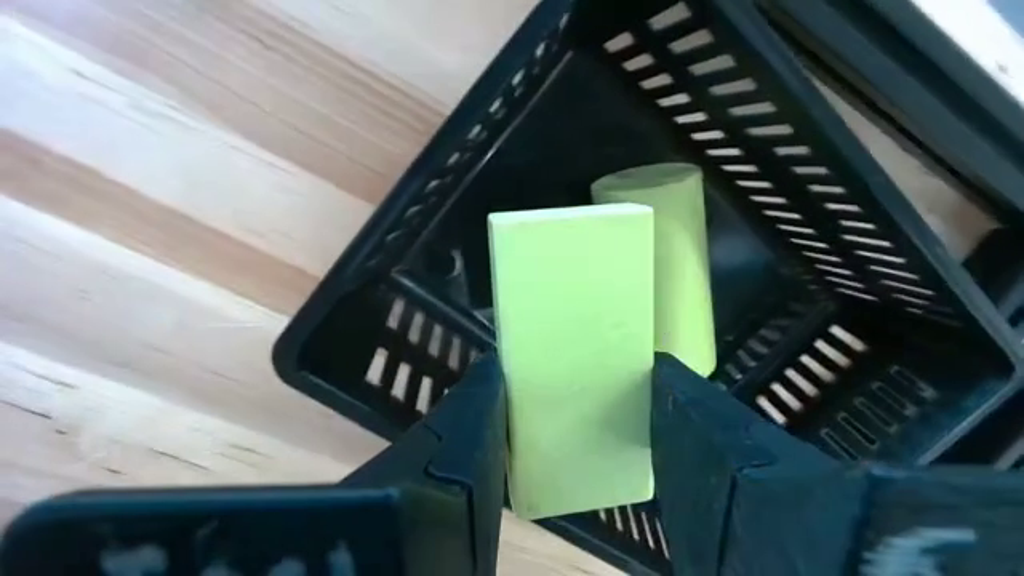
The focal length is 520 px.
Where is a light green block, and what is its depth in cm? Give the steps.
Location: (570, 253)
Opposite edges: (570, 209), (589, 509)
Apparent span = √((589 − 570)² + (509 − 209)²) = 301 px
True span ≈ 5.8 cm
Depth = focal length × true span / apparent span = 520 × 5.8 / 301 = 10.0 cm
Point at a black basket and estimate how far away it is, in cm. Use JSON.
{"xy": [869, 354], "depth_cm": 16.2}
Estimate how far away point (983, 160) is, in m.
0.151
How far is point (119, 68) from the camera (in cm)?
13.0
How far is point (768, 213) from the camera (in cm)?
15.4
